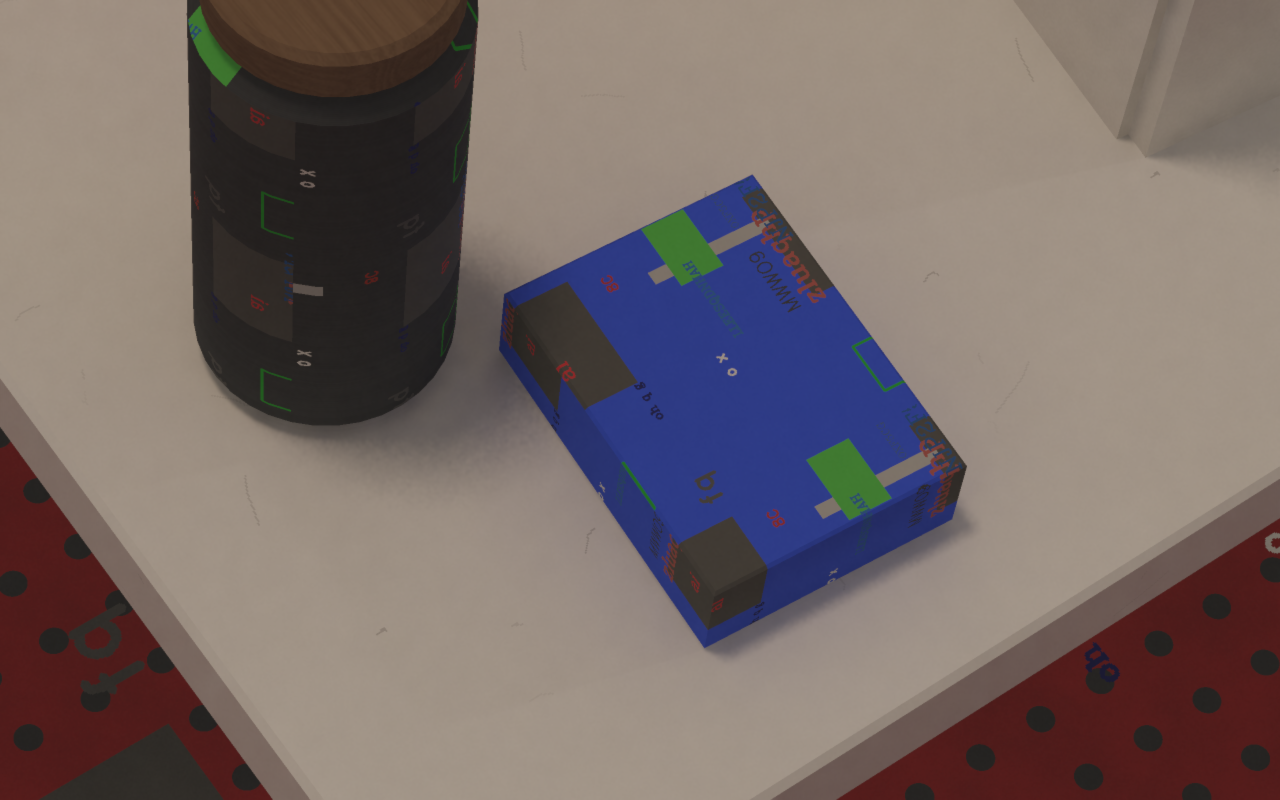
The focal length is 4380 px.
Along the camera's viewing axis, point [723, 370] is 101 centimeters out.
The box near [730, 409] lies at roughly 101 centimeters from the camera.
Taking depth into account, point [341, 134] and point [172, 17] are 18 centimeters apart.
